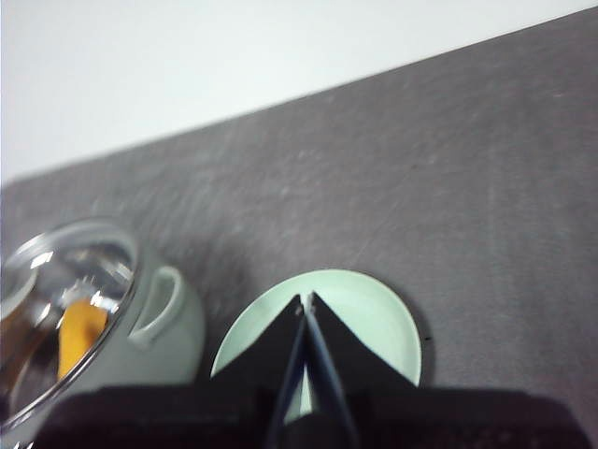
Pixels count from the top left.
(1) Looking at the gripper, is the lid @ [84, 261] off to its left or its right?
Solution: left
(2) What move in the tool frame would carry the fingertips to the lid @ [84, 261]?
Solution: left by 25.3 cm, down by 14.4 cm, forward by 32.1 cm
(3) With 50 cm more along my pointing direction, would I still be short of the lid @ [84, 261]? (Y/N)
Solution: N
